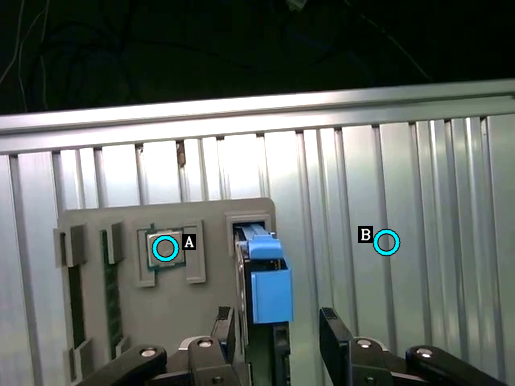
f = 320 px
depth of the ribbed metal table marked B 32.8 cm.
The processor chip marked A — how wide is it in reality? 3.4 cm.
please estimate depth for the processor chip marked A 29.6 cm.
